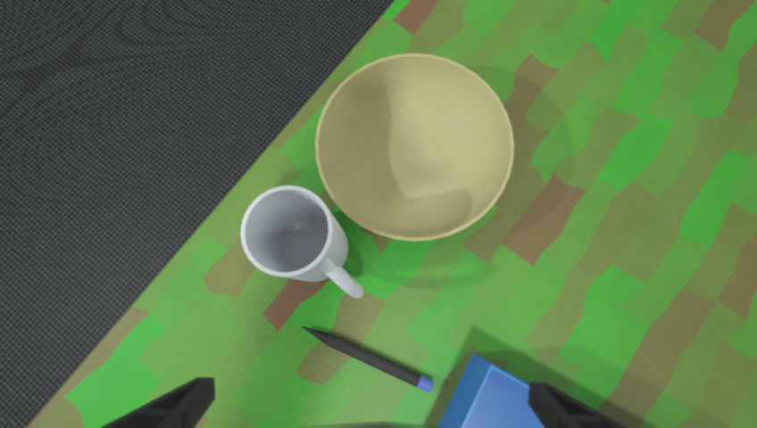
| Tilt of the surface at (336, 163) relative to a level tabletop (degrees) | 49 |
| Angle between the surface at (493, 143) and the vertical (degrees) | 35 |
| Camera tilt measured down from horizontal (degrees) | 78 |
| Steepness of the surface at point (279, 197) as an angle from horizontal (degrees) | 90 |
